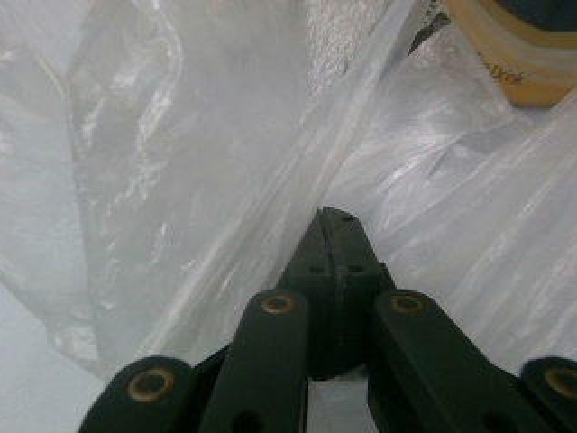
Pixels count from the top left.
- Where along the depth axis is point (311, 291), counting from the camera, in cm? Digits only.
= 7.8
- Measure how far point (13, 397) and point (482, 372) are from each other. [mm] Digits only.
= 139
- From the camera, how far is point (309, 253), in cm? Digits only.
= 8.7
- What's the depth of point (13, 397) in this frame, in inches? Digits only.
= 4.8
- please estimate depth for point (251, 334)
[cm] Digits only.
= 6.3
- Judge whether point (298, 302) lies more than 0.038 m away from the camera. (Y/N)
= Y
